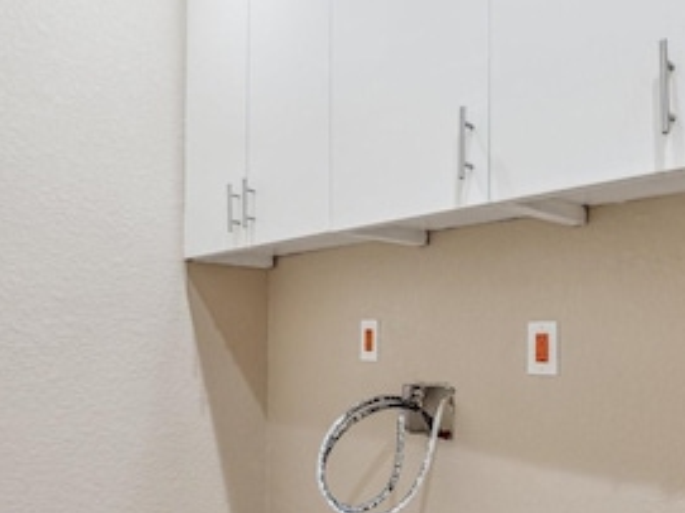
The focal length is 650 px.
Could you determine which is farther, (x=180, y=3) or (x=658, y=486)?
(x=180, y=3)

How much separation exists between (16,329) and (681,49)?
1676 mm

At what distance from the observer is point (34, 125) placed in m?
1.90

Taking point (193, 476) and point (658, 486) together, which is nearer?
point (658, 486)

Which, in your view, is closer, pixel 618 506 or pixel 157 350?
pixel 618 506

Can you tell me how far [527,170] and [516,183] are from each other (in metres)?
0.03

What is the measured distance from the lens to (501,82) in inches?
46.0

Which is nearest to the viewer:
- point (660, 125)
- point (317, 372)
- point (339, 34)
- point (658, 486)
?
point (660, 125)

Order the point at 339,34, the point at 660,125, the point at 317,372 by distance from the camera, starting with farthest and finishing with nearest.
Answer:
the point at 317,372
the point at 339,34
the point at 660,125

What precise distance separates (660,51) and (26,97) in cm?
161

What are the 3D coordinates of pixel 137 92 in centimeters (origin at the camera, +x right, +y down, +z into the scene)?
(-59, -47, 209)

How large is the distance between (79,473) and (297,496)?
2.11 ft

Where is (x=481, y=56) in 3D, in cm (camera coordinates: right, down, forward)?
(26, -36, 121)

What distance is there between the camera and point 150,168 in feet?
6.84

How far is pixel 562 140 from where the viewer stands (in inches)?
41.6

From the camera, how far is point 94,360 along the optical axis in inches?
75.6

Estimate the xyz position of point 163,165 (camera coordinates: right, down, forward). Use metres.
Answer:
(-0.53, -0.26, 2.11)

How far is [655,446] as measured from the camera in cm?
113

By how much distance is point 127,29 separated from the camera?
2091mm

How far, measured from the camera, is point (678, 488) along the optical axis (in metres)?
1.09

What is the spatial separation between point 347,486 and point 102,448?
2.33 feet

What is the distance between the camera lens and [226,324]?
219 centimetres

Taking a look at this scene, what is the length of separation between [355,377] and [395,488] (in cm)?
34
